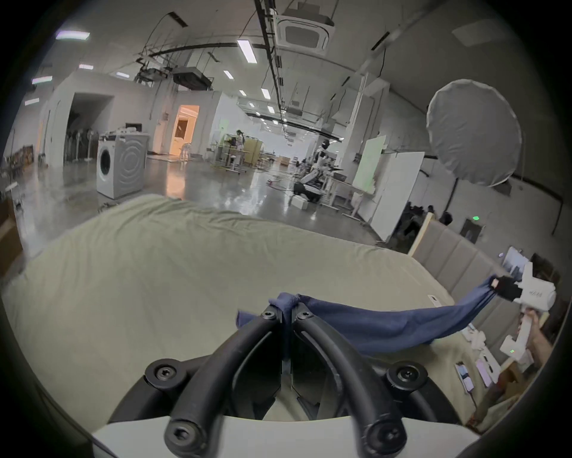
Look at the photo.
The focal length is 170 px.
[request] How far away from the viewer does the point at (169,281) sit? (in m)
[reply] 0.370
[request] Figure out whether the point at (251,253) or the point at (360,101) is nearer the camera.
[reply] point at (251,253)
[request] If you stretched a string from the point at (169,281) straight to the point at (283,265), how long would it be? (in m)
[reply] 0.388
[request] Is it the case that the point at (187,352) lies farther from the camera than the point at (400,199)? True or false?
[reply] false
